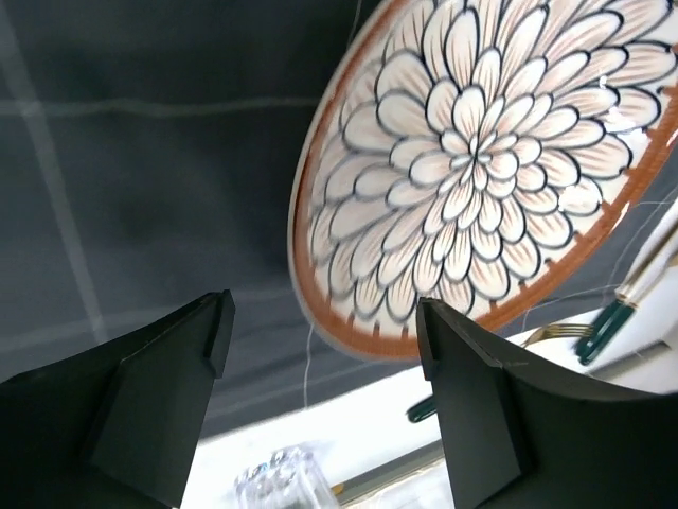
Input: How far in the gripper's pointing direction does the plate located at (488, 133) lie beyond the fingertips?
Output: Approx. 0.082 meters.
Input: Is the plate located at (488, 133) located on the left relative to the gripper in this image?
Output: No.
